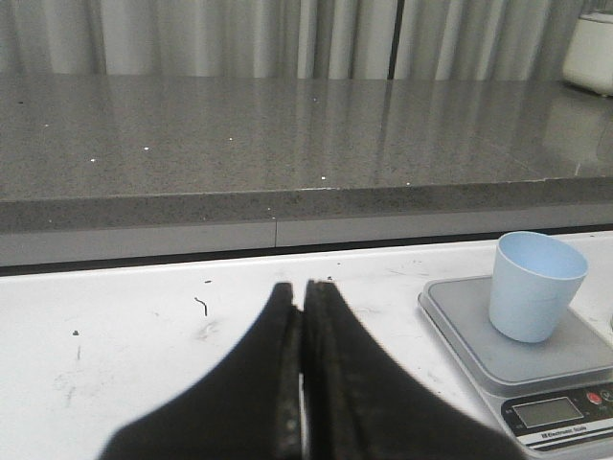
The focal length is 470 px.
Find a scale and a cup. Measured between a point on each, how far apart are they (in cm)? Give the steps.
Scale: at (546, 390), depth ≈ 41.2 cm
Cup: at (522, 315), depth ≈ 42.4 cm
Offset across the image ≈ 6.4 cm
Depth offset = 42.4 − 41.2 = 1.2 cm
Total distance = √(offset across the image² + depth offset²) = √(6.4² + 1.2²) = 6.5 cm
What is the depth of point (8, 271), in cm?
55.7
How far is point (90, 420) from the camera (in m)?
0.39
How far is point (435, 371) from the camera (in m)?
0.46
